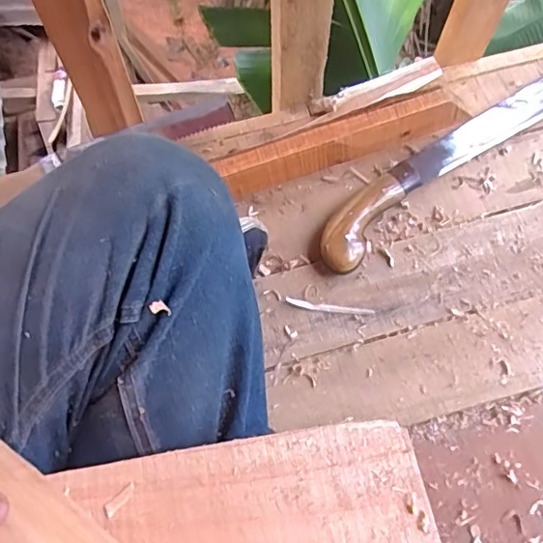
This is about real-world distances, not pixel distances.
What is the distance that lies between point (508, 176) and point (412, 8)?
0.690 metres

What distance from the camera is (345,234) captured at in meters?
0.551

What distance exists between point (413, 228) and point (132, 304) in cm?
35.8

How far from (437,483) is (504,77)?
45.8 centimetres

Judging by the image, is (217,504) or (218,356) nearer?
(217,504)

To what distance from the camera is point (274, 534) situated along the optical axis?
0.315 m

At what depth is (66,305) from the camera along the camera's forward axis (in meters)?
0.316

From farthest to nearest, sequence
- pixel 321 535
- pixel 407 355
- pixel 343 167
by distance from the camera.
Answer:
pixel 343 167
pixel 407 355
pixel 321 535

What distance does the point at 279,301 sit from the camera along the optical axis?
1.826ft

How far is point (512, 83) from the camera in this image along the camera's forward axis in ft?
2.099

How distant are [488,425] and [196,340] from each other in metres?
0.315

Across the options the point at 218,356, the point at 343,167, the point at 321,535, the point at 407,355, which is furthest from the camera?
the point at 343,167

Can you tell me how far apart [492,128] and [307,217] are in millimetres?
234

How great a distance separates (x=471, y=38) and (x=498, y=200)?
0.191m

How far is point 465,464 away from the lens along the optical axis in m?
0.505

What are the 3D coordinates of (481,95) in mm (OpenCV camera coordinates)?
(244, -205, 633)

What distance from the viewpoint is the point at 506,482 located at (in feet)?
1.631

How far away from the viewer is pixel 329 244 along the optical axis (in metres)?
0.550

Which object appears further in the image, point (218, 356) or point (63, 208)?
point (218, 356)

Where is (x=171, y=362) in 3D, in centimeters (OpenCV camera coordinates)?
(-5.9, 5.4, 33.5)

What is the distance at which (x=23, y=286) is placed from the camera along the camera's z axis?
322 millimetres

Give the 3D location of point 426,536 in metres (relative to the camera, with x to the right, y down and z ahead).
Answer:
(0.088, 0.151, 0.322)

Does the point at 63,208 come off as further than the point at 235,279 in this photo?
No
